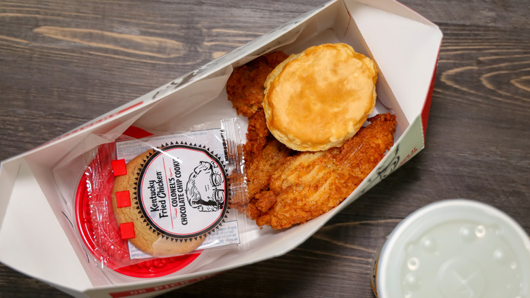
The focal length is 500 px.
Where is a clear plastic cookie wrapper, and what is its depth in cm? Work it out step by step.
Location: (164, 197)
Edges: (78, 230), (242, 167)
Size in pixels = sqrt((242 - 78)^2 + (230 - 167)^2) = 176 px
True size: about 11.0 cm
Depth = focal length * true size / size in pixels = 500 * 11.0 / 176 = 31.2 cm
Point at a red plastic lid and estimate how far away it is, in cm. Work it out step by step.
Location: (116, 247)
Edges: (87, 167), (143, 277)
Size in pixels = sqrt((143 - 87)^2 + (277 - 167)^2) = 123 px
True size: about 7.7 cm
Depth = focal length * true size / size in pixels = 500 * 7.7 / 123 = 31.3 cm
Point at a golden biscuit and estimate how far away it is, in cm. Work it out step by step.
Location: (320, 97)
Edges: (271, 131), (372, 60)
Size in pixels = sqrt((372 - 271)^2 + (131 - 60)^2) = 123 px
True size: about 7.3 cm
Depth = focal length * true size / size in pixels = 500 * 7.3 / 123 = 29.7 cm
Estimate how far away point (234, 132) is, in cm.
32.5
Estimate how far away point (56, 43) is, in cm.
34.3
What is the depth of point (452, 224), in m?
0.26
